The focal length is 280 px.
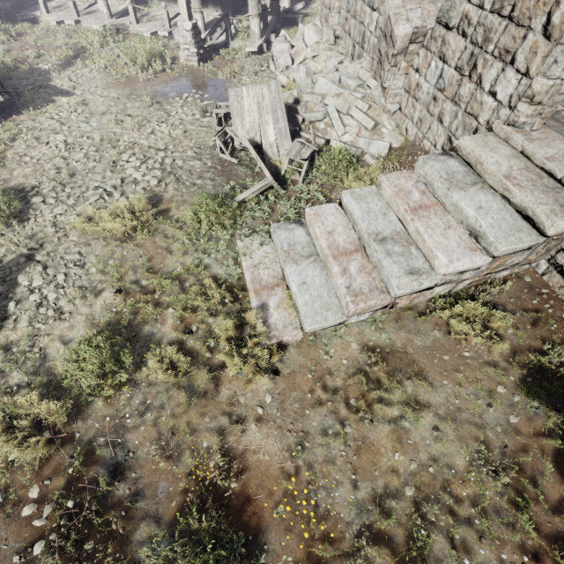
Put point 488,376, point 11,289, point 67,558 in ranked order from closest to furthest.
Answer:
1. point 67,558
2. point 488,376
3. point 11,289

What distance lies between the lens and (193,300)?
4988 mm

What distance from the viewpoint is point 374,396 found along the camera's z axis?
4316mm

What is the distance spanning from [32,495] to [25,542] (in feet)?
1.52

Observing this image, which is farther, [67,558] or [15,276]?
[15,276]

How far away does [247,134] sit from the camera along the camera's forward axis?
7453mm

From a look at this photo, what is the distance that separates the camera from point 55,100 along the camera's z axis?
8930 millimetres

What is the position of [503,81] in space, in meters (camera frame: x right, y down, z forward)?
(3.97, -3.59, 5.05)

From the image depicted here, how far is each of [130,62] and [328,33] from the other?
709 cm

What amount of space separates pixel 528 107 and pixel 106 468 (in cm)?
864

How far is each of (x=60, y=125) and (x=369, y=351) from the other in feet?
33.7

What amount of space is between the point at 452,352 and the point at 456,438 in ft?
4.16

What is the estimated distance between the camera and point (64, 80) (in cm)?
973

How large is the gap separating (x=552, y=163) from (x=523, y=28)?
2.26 meters

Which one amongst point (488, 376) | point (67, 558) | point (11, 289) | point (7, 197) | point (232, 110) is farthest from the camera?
point (232, 110)

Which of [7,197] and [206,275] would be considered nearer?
[206,275]

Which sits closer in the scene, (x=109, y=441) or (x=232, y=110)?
(x=109, y=441)

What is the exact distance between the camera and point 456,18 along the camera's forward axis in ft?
18.5

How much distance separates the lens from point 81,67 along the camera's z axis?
1030 centimetres

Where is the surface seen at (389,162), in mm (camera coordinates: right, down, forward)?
(2731, -3020, 7133)

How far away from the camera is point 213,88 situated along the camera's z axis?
9711 mm

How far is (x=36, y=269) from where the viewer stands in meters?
5.35

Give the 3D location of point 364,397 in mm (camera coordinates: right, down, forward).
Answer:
(1277, 1783, 4371)
